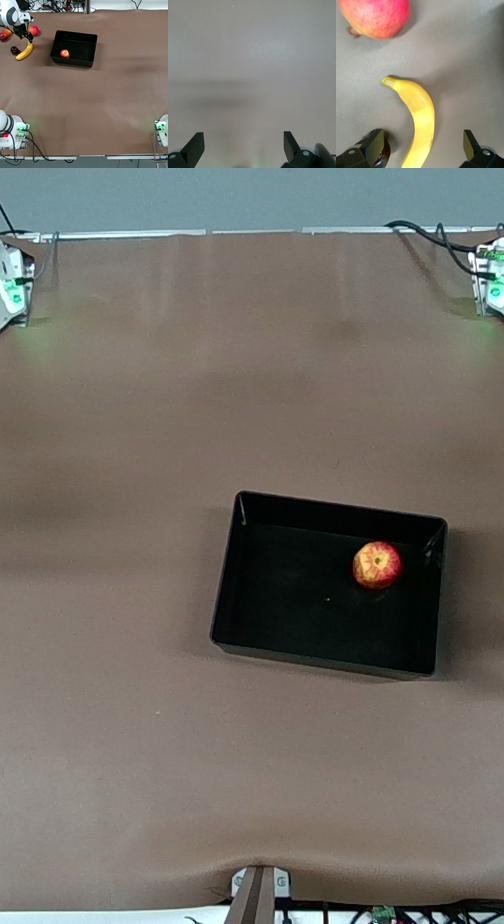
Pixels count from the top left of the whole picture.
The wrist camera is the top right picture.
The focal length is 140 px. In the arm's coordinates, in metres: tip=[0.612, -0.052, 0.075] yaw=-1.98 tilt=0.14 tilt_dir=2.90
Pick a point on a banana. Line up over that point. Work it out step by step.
Banana: pixel (418, 119)
Going straight down, the gripper lands at: (424, 118)
Error right in the image: about -0.009 m
Error up in the image: about -0.002 m
Image right, in the arm's axes = (cos(yaw), sin(yaw)) = (cos(-1.98), sin(-1.98)) = (-0.398, -0.917)
Image up, in the arm's axes = (-sin(yaw), cos(yaw)) = (0.917, -0.398)
Move = error right * image right + error up * image up = -0.009 * (-0.398, -0.917) + (-0.002) * (0.917, -0.398) = (0.002, 0.009) m
Goal = tip + move = (0.612, -0.052) + (0.002, 0.009) = (0.614, -0.043) m
Length of the move = sqrt(0.002^2 + 0.009^2) = 0.009 m
Lined up already (within 0.02 m)? 0.009 < 0.02, so yes
